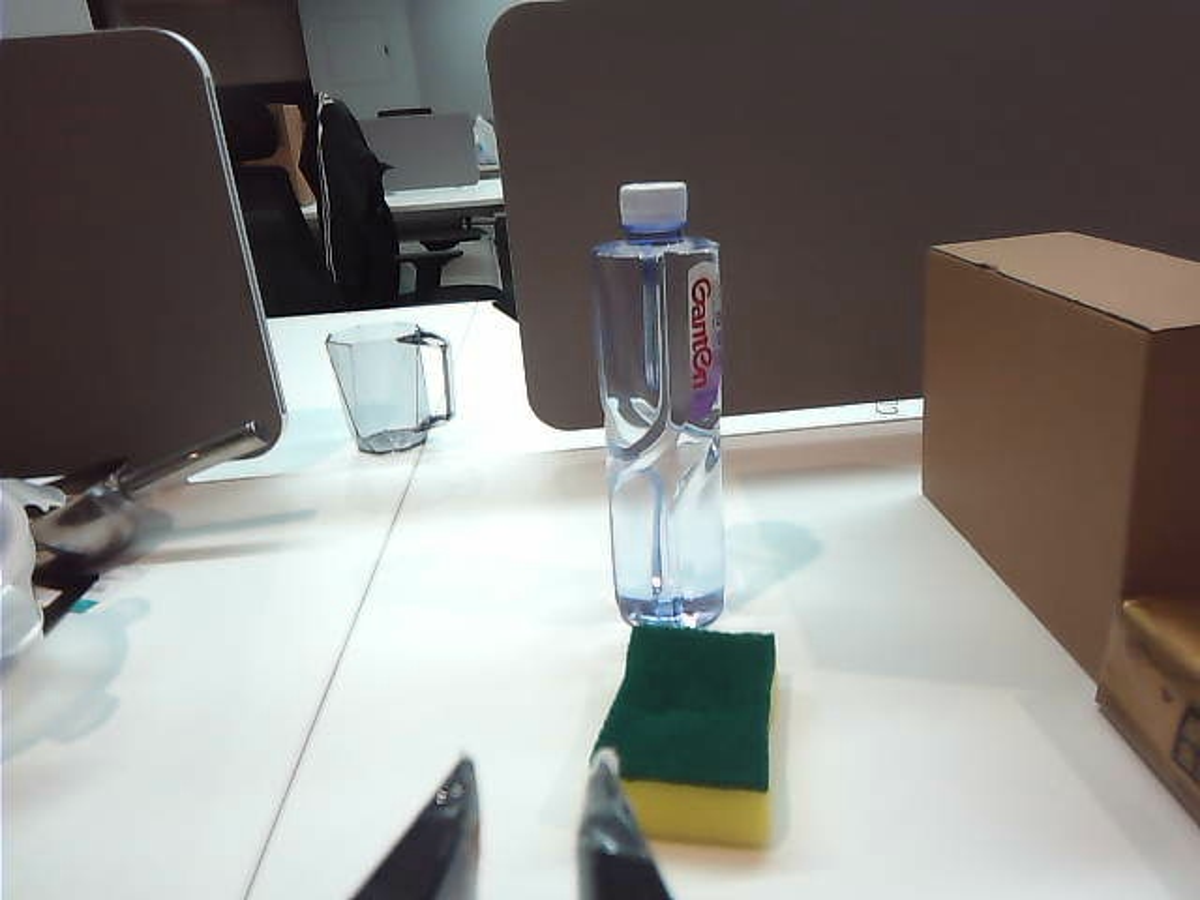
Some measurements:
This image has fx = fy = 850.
(1) How wide must the gripper open to fit around the sponge? (Unit: cm) Number only.
Solution: 6.9
(2) Report the depth value at the sponge. (Unit: cm) Number only.
Solution: 34.8
(3) distance from camera to the bottle? (Unit: cm) Number only.
Solution: 41.6
